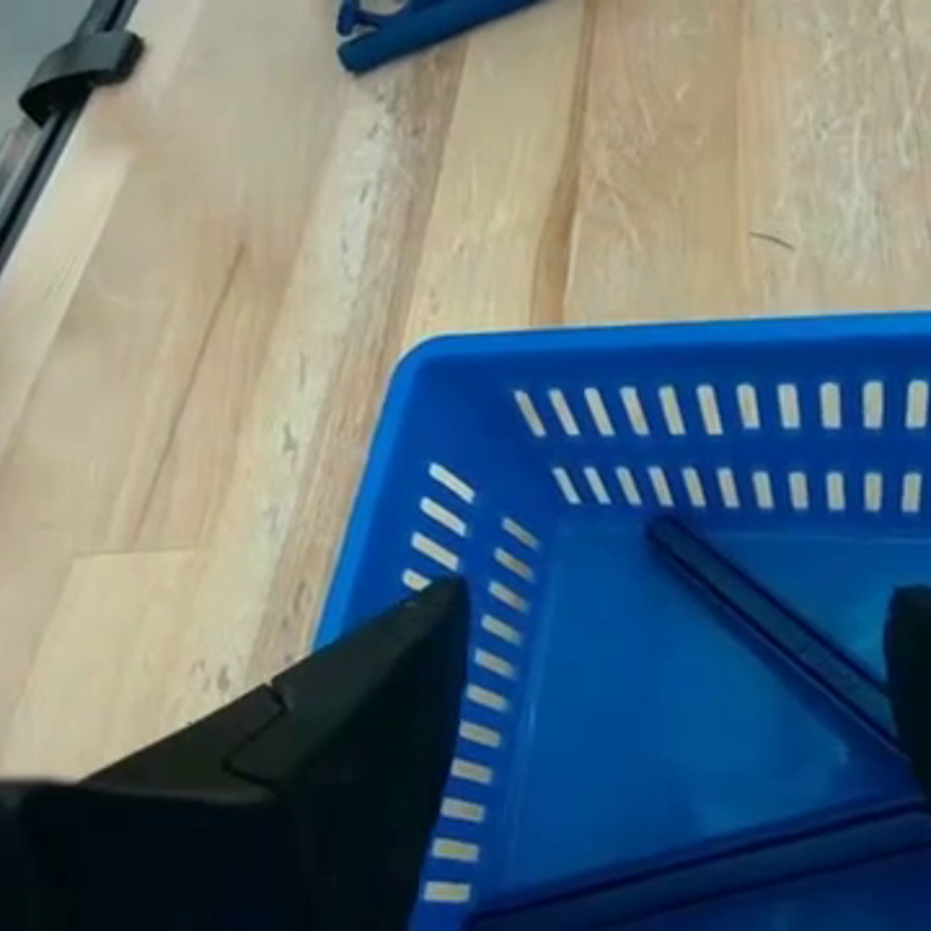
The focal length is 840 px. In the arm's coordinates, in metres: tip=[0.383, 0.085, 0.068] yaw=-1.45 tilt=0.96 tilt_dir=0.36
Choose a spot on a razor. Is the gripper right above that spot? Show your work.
Razor: at (769, 634)
Spot straight below the gripper: (751, 734)
Gap right in the image ~ 0.005 m
Gap up in the image ~ 0.019 m
Image right, in the arm's axes = (cos(yaw), sin(yaw)) = (cos(-1.45), sin(-1.45)) = (0.121, -0.993)
Image up, in the arm's axes = (-sin(yaw), cos(yaw)) = (0.993, 0.121)
Move = gap right * image right + gap up * image up = 0.005 * (0.121, -0.993) + 0.019 * (0.993, 0.121) = (0.019, -0.003) m
Goal = tip + move = (0.383, 0.085) + (0.019, -0.003) = (0.402, 0.082) m
Length of the move = sqrt(0.019**2 + (-0.003)**2) = 0.019 m
Lined up (within 0.02 m)? 0.019 < 0.02, so yes
